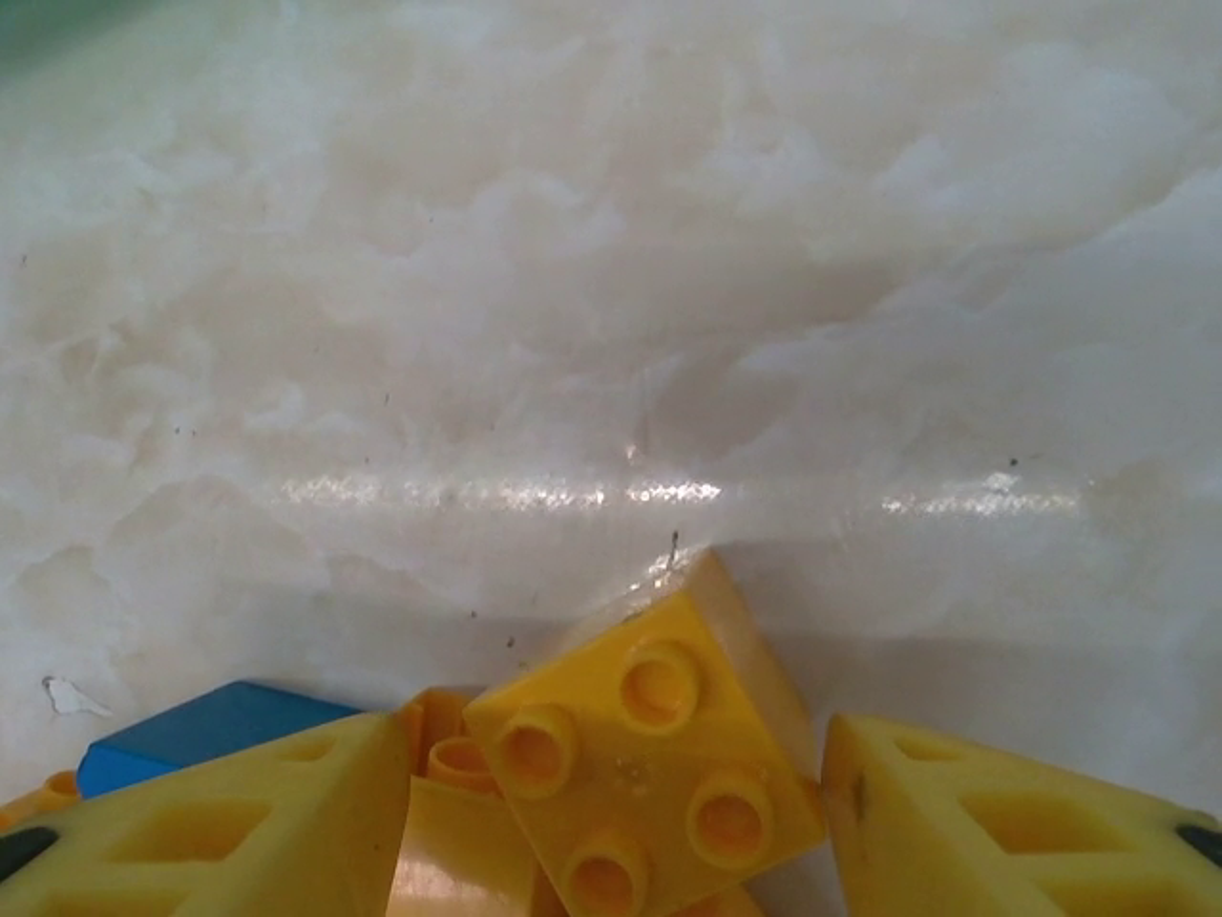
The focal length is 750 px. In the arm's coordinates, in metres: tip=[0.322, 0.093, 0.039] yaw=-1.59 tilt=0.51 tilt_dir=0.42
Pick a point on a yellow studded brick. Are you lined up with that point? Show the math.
Yellow studded brick: pixel (650, 755)
Where the gripper would land: (616, 750)
Offset right in the image ≈ 0.005 m
Offset up in the image ≈ 0.000 m
Image right, in the arm's axes = (cos(yaw), sin(yaw)) = (cos(-1.59), sin(-1.59)) = (-0.019, -1.000)
Image up, in the arm's axes = (-sin(yaw), cos(yaw)) = (1.000, -0.019)
Move = offset right · image right + offset up · image up = 0.005 · (-0.019, -1.000) + 0.000 · (1.000, -0.019) = (0.000, -0.005) m
Target = tip + move = (0.322, 0.093) + (0.000, -0.005) = (0.322, 0.088) m
Length of the move = √(0.000² + (-0.005)²) = 0.005 m
Lined up (within 0.02 m)? 0.005 < 0.02, so yes
